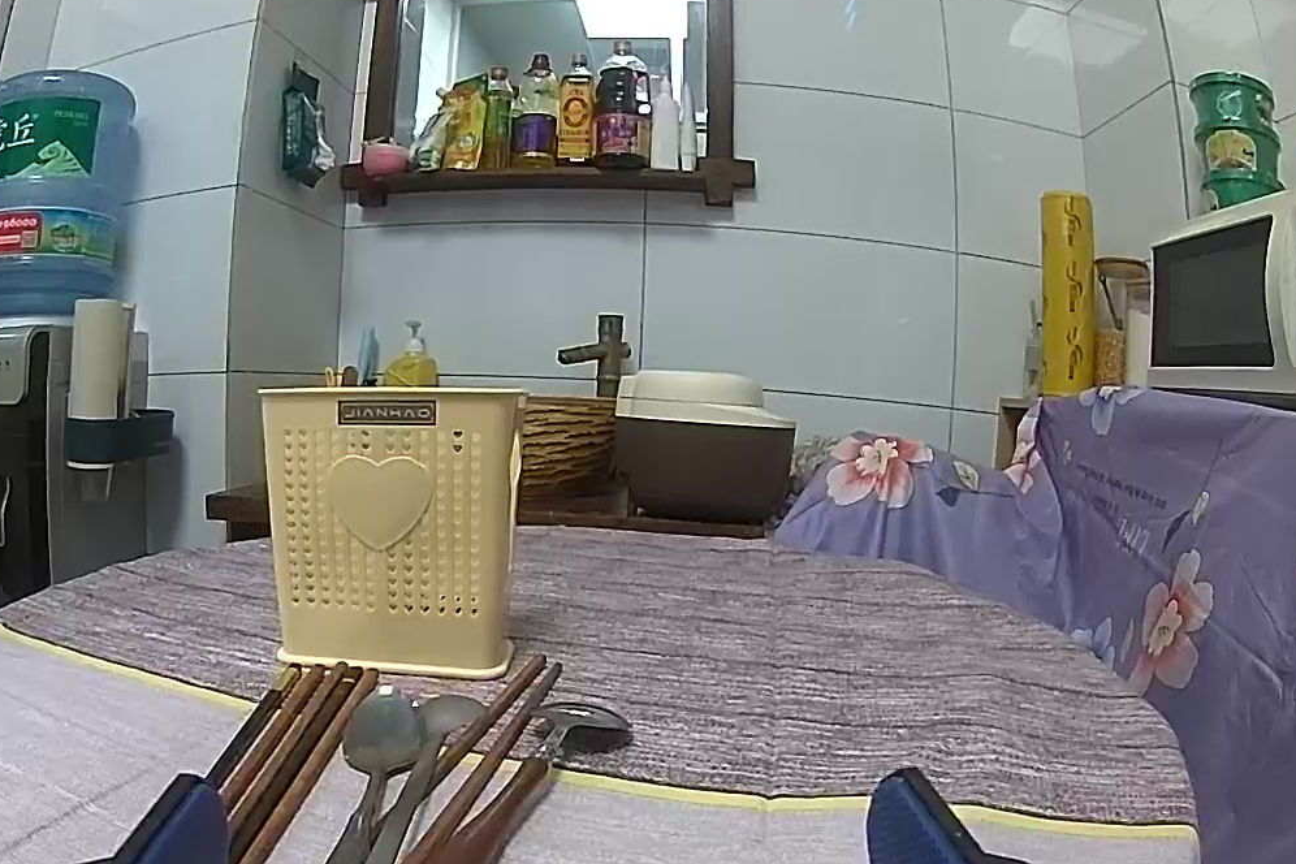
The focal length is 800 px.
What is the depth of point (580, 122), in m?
1.280
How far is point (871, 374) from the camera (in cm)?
135.8
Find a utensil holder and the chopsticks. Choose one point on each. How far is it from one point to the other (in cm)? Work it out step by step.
Utensil holder: at (397, 528), depth ≈ 41.5 cm
Chopsticks: at (285, 776), depth ≈ 30.4 cm
Gap in the image plane ≈ 10.6 cm
Depth gap = 41.5 - 30.4 = 11.1 cm
Total distance = √(gap in the image plane² + depth gap²) = √(10.6² + 11.1²) = 15.3 cm
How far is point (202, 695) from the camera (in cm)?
38.3
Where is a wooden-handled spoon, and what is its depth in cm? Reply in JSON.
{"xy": [534, 791], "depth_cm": 30.9}
